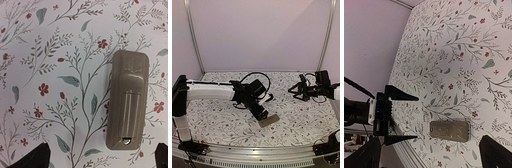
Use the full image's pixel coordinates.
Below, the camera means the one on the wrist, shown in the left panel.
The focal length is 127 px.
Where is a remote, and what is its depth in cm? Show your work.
Pixel: (128, 100)
Edges: (109, 99), (146, 102)
Span in the image = √((146 − 109)² + (102 − 99)²) = 37 px
True span ≈ 4.6 cm
Depth = focal length × true span ÷ span in the image = 127 × 4.6 ÷ 37 = 15.8 cm
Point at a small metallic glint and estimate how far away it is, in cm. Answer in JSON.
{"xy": [126, 140], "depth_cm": 14.8}
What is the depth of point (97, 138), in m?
0.17
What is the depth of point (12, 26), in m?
0.16
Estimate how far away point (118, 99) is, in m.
0.15
